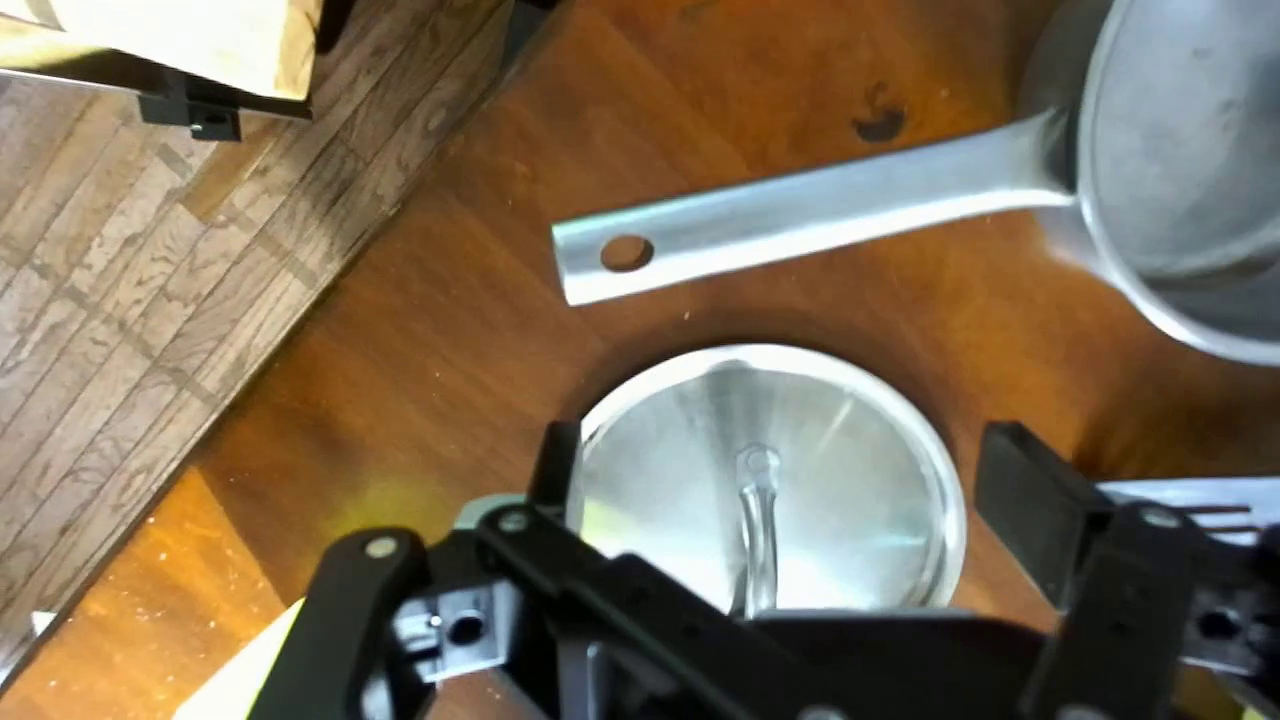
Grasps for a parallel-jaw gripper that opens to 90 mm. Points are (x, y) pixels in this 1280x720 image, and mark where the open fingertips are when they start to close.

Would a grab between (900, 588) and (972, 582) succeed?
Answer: Yes

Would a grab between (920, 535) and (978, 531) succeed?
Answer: Yes

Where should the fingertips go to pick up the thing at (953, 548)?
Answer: [[891, 519], [1012, 534]]

